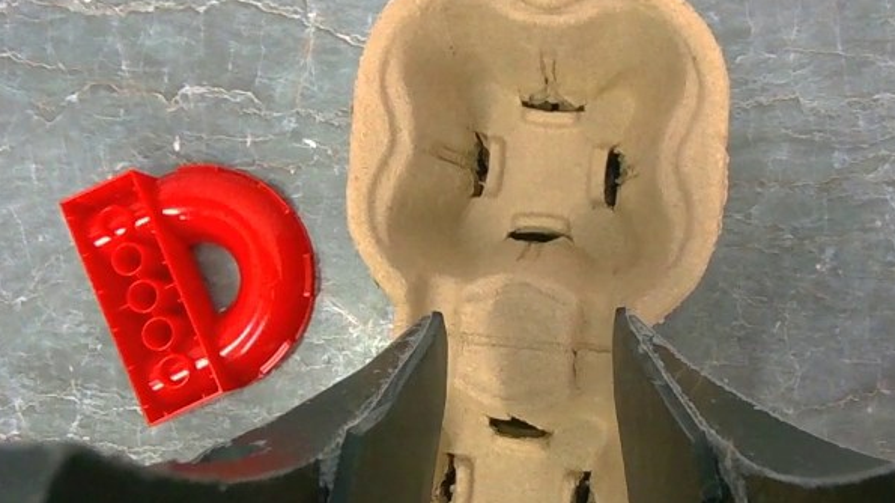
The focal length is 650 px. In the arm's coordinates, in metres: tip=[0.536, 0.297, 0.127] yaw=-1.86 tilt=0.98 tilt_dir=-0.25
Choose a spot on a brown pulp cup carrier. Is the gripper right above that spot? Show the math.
Brown pulp cup carrier: at (540, 158)
Going straight down, the gripper lands at: (537, 325)
Error right in the picture ≈ -0.001 m
Error up in the picture ≈ 0.056 m
Picture right, in the arm's axes = (cos(yaw), sin(yaw)) = (cos(-1.86), sin(-1.86)) = (-0.285, -0.958)
Picture up, in the arm's axes = (-sin(yaw), cos(yaw)) = (0.958, -0.285)
Move = error right * picture right + error up * picture up = -0.001 * (-0.285, -0.958) + 0.056 * (0.958, -0.285) = (0.054, -0.015) m
New position = tip + move = (0.536, 0.297) + (0.054, -0.015) = (0.590, 0.282) m
Distance to move = sqrt(0.054^2 + (-0.015)^2) = 0.056 m
Lined up (within 0.02 m)? 0.056 >= 0.02, so no
